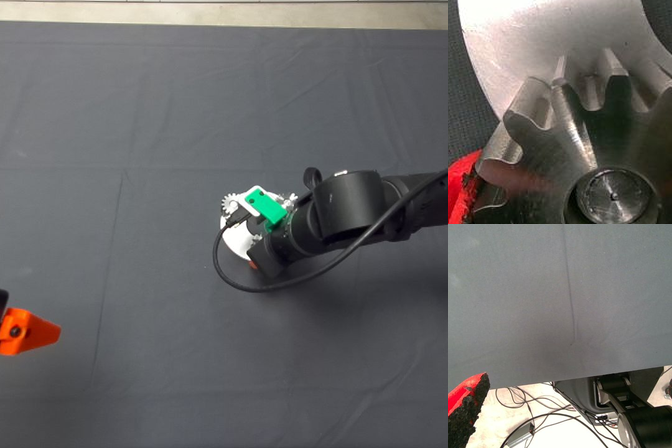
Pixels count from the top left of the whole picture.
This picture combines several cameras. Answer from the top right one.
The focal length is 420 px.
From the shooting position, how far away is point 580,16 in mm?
98

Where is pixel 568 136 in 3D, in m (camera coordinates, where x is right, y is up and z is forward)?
(0.001, -0.004, 0.071)

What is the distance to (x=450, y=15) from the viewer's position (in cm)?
10.4

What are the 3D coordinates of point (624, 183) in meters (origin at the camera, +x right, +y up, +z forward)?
(0.011, -0.012, 0.074)

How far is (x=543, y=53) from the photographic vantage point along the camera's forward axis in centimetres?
10.0

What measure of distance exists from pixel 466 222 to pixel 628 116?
3.4 cm

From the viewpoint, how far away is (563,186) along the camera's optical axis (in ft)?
0.240

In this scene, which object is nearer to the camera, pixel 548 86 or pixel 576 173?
pixel 576 173

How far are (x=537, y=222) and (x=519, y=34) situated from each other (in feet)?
0.146

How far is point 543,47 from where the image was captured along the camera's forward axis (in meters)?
0.099

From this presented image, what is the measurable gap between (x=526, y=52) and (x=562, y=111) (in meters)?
0.032

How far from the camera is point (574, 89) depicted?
0.078 metres

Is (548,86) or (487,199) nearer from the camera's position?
(487,199)

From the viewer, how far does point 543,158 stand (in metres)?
0.072

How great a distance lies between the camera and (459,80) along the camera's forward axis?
10.9cm

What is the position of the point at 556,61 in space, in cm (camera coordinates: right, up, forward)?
(-0.1, 1.2, 10.0)

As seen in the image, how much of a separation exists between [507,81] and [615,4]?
0.105ft

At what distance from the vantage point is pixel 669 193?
0.073m
